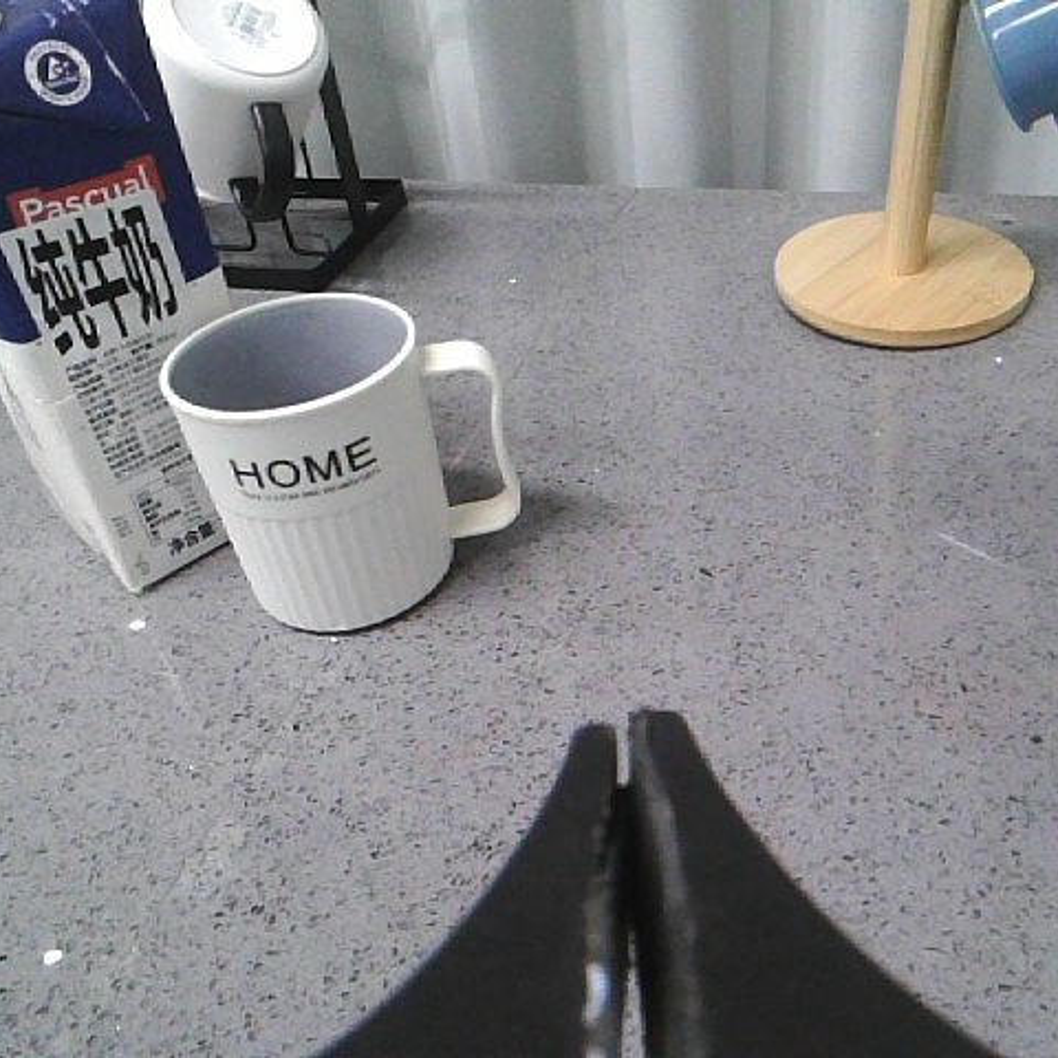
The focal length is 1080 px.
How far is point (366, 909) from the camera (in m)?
0.298
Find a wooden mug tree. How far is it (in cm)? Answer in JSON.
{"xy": [904, 276], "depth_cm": 54.0}
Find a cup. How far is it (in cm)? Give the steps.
Location: (267, 369)
Endpoints: (291, 296), (425, 593)
Size in pixels = sqrt((425 - 291)**2 + (593 - 296)**2) = 326 px
Physical size ~ 11.6 cm
Distance from the camera = focal length * physical size / size in pixels = 1080 * 11.6 / 326 = 38.4 cm
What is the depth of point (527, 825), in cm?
31.6
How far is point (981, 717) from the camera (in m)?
0.334
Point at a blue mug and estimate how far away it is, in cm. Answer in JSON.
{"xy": [1054, 49], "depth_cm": 43.2}
